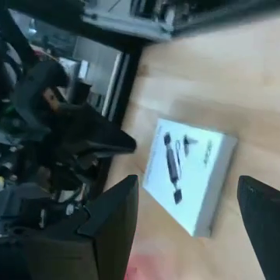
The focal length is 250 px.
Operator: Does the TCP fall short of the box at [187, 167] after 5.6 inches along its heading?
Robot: no
